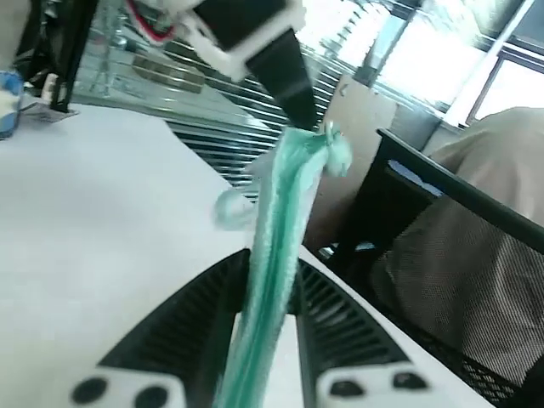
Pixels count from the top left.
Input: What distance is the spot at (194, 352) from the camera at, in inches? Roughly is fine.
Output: Close to 3 in.
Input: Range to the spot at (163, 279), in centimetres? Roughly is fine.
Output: Around 33 cm.
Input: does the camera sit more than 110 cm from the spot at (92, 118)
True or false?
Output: False
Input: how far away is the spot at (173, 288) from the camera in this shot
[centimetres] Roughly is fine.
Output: Looks like 32 cm.
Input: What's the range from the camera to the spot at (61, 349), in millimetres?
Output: The spot at (61, 349) sits about 242 mm away.
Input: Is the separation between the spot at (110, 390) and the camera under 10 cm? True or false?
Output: True
